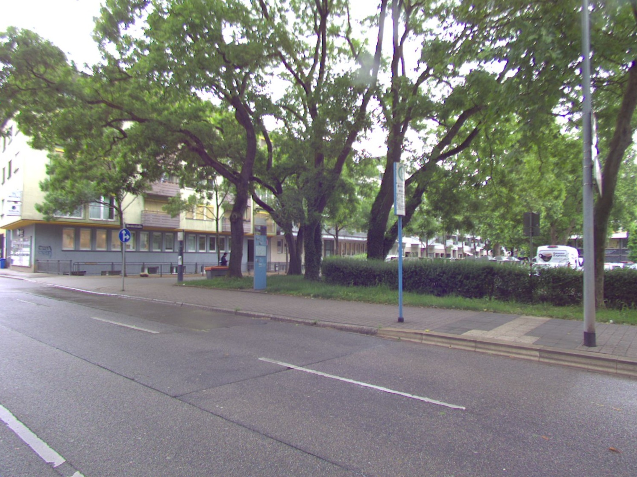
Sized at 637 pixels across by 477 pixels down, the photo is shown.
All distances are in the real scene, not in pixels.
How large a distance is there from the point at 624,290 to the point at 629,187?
149 ft

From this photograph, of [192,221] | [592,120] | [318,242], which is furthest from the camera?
[192,221]

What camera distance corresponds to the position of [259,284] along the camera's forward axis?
16.7 metres

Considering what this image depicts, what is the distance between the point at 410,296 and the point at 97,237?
3031 cm

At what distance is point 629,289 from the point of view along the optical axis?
11.6 metres

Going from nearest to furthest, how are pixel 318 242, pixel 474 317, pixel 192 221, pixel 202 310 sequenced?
pixel 474 317
pixel 202 310
pixel 318 242
pixel 192 221

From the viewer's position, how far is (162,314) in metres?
11.3

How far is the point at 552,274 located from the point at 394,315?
17.7ft

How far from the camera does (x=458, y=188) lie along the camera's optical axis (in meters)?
20.2

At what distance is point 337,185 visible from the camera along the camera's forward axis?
17526mm

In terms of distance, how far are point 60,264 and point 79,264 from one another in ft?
22.6

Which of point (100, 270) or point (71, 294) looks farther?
point (100, 270)

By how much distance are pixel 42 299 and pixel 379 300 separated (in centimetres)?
1155

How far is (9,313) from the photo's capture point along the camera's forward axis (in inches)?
420

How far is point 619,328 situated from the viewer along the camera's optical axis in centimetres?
830

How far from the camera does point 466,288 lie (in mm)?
13952

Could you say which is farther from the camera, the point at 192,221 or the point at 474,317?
the point at 192,221

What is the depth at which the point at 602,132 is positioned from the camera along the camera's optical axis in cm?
2228

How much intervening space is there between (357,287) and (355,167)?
1099 centimetres

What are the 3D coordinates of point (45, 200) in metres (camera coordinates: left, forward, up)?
(17.49, 26.76, 2.39)

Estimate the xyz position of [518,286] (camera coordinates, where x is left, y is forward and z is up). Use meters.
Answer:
(-6.04, 13.09, -1.43)

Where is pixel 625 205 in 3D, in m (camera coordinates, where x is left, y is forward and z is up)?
(-35.38, 50.37, 3.76)

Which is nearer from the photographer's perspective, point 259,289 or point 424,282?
point 424,282
